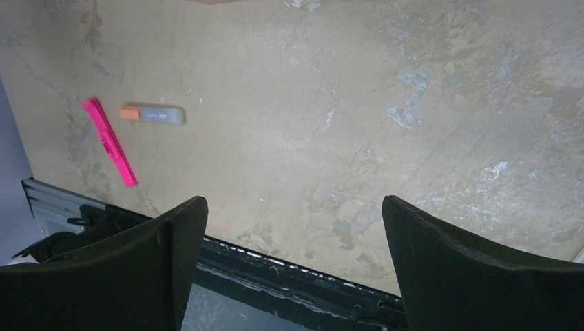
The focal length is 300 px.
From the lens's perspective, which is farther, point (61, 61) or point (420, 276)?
point (61, 61)

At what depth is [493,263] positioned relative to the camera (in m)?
0.067

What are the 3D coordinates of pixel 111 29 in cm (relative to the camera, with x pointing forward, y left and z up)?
(43.5, 27.3, 20.6)

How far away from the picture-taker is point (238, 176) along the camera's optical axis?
0.442 m

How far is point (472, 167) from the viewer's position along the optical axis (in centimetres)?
31.8

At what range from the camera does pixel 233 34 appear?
14.45 inches

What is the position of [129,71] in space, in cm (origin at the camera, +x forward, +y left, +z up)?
(45.0, 25.5, 15.0)

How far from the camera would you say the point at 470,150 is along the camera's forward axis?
313mm

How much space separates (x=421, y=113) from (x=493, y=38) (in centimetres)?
9.0

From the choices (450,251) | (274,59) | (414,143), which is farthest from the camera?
(274,59)

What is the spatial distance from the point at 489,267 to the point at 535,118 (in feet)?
0.956

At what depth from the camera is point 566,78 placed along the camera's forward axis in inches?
10.36

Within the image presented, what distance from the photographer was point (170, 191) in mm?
509

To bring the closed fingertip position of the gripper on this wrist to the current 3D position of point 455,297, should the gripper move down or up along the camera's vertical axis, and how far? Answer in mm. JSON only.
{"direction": "down", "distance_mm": 20}

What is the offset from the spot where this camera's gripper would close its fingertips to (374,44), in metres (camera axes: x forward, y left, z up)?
(0.163, -0.082, 0.147)

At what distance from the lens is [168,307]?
0.104 meters

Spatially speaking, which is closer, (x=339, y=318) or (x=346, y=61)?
(x=346, y=61)

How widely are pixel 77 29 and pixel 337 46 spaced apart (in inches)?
16.46

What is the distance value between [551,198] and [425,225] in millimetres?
293

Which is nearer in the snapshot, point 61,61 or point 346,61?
point 346,61

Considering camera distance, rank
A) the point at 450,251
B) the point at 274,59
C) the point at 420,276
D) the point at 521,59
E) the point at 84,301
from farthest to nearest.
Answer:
the point at 274,59
the point at 521,59
the point at 420,276
the point at 450,251
the point at 84,301

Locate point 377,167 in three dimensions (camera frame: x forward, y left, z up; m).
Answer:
(0.357, -0.096, 0.004)

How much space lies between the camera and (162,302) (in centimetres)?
10.0

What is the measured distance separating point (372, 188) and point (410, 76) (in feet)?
0.447

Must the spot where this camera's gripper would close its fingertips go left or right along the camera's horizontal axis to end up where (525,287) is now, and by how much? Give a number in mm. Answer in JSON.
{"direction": "right", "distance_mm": 45}

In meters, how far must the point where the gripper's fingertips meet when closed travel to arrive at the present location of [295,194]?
0.265

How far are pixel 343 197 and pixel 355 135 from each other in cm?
8.5
